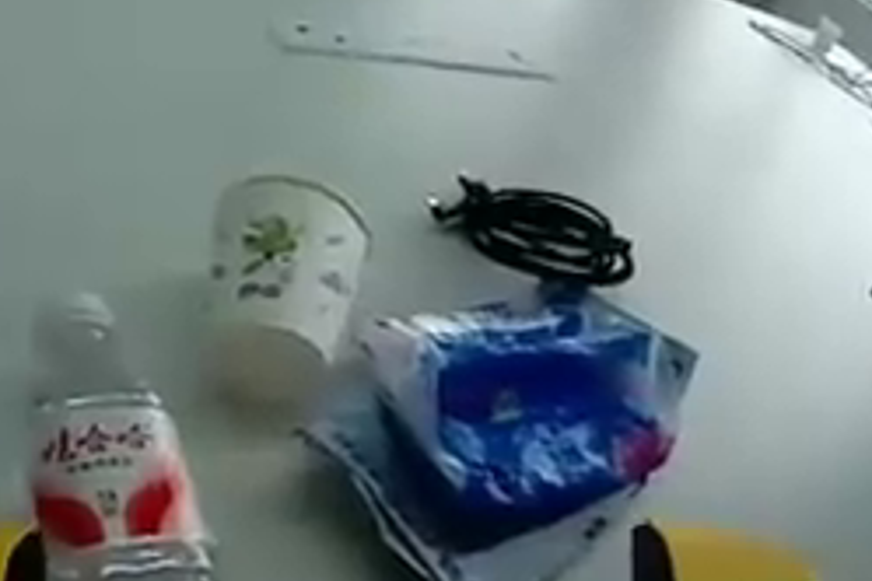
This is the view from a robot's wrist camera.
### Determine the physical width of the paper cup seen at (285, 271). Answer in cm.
That'd be about 5.9 cm.

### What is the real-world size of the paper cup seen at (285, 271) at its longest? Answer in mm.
99 mm.

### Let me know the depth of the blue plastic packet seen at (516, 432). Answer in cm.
It's roughly 29.3 cm from the lens.

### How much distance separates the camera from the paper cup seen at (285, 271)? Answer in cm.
I'd estimate 29.0 cm.

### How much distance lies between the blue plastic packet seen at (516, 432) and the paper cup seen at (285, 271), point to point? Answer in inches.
It comes to 4.6 in.

